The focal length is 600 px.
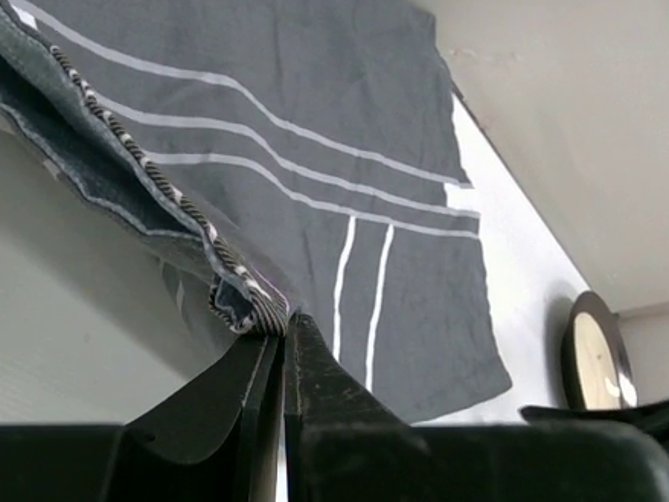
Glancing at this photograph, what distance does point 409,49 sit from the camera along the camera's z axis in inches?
22.64

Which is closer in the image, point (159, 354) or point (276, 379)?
point (276, 379)

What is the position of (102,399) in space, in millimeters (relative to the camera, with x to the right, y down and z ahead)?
(-104, 66, 260)

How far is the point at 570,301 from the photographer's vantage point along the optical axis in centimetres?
81.3

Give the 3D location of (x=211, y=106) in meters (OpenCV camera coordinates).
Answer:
(-0.072, -0.084, 0.345)

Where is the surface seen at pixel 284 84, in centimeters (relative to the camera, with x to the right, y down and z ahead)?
(-3.5, -11.4, 40.8)

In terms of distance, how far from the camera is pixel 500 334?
0.606 meters

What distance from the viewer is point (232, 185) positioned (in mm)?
339

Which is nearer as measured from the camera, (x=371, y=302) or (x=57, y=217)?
(x=57, y=217)

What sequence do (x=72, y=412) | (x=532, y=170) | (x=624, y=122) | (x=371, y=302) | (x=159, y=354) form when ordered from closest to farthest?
(x=72, y=412) < (x=159, y=354) < (x=371, y=302) < (x=624, y=122) < (x=532, y=170)

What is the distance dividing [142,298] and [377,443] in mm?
272

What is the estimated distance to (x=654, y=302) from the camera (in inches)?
37.86

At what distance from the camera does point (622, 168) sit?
75.2cm

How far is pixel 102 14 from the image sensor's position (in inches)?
11.93

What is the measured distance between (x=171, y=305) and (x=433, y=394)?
25.7cm

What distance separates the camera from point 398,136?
514 millimetres

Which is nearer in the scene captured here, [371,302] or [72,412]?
[72,412]

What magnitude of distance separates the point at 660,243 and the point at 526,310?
0.306 meters

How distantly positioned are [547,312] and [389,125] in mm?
358

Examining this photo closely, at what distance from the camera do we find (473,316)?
550 millimetres

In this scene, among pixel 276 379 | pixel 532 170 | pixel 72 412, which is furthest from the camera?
pixel 532 170

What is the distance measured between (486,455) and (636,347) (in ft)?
3.484

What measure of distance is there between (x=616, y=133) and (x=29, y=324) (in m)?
0.675
